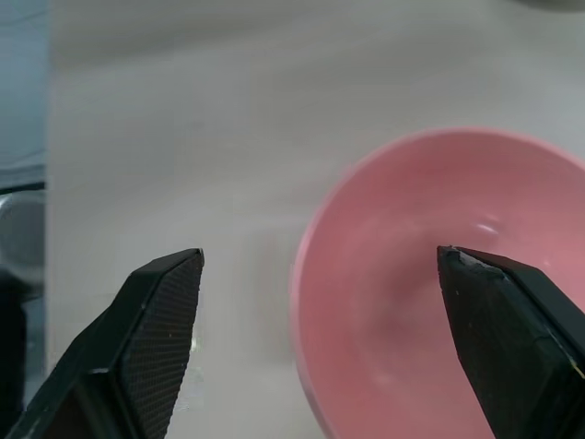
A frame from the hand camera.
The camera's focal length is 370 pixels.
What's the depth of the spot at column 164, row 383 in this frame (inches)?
2.8in.
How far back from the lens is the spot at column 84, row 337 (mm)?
62mm.
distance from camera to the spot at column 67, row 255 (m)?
0.179m.
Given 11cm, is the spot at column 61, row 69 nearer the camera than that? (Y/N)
N.
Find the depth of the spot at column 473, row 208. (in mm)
160mm.
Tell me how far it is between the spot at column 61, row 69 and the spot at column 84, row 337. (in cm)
20.8cm.
